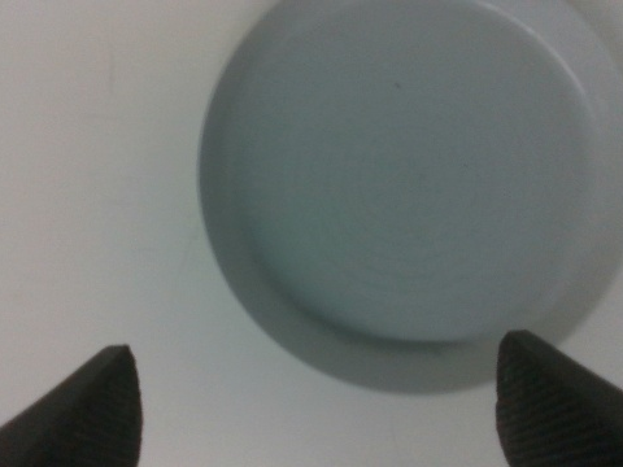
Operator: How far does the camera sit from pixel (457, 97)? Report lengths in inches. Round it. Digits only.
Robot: 10
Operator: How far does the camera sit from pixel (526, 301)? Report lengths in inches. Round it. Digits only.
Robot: 10
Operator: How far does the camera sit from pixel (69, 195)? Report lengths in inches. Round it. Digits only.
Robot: 10
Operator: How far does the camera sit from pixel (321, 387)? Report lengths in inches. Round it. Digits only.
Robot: 10
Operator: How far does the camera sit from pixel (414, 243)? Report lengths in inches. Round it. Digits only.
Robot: 10
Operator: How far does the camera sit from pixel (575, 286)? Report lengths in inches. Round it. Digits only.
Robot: 10
